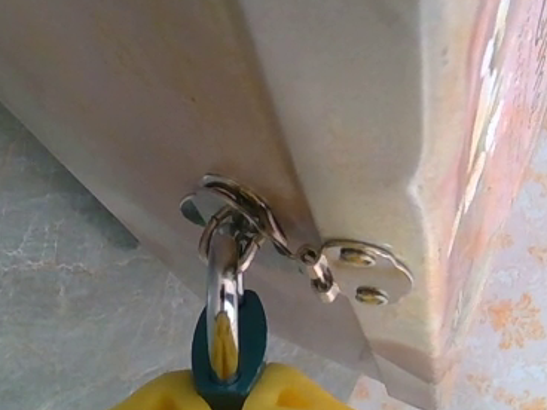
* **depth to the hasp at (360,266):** 87 mm
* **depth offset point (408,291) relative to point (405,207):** 21 mm
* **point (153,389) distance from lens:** 83 mm
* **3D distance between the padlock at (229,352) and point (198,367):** 6 mm
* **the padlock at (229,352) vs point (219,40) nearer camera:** point (219,40)
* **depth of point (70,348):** 193 mm
